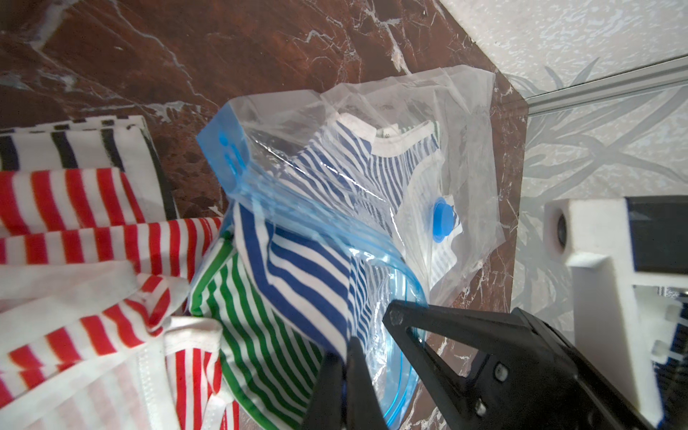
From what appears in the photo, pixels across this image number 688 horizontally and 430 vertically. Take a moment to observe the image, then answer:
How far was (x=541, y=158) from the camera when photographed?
1.834 ft

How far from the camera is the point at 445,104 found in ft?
1.097

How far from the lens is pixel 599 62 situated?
0.439 meters

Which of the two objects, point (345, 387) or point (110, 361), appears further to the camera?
point (110, 361)

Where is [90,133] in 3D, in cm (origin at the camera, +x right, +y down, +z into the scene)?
(-12.6, -3.7, 12.0)

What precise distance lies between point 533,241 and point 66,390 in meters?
0.719

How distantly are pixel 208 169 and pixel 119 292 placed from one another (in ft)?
0.295

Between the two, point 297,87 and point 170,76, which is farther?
point 297,87

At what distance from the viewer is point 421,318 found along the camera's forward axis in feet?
0.478

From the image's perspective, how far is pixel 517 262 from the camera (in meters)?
0.575

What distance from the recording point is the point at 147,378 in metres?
0.127

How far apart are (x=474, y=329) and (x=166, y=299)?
0.155m

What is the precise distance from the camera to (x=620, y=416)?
94 mm

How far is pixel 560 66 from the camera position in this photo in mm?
462

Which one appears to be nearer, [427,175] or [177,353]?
[177,353]

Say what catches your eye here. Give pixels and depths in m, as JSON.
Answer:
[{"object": "vacuum bag", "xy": [465, 122], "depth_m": 0.372}]

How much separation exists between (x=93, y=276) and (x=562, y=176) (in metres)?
0.732

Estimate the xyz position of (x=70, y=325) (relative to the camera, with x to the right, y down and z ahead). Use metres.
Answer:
(-0.101, 0.039, 0.089)
